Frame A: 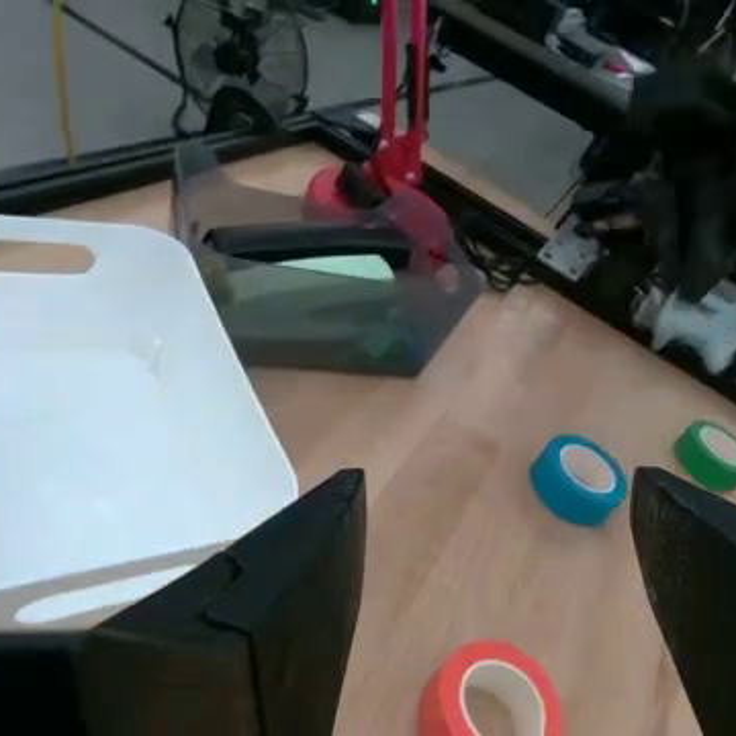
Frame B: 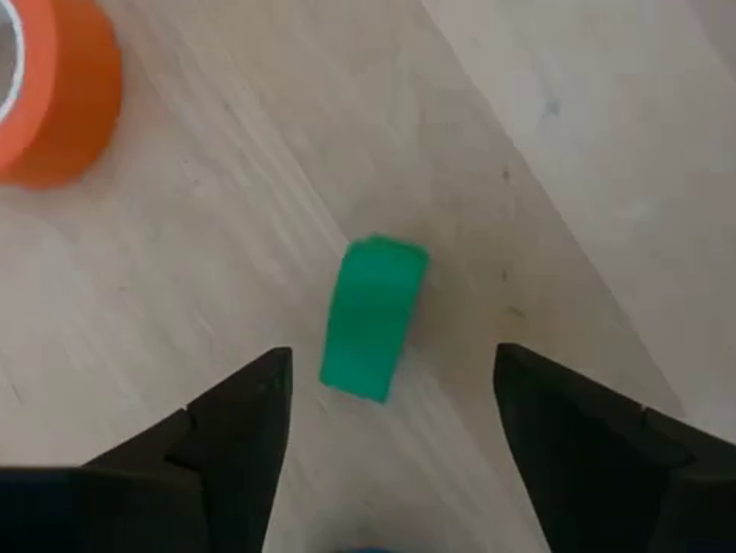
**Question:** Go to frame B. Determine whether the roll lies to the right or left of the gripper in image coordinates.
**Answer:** left

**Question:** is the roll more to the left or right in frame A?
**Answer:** right

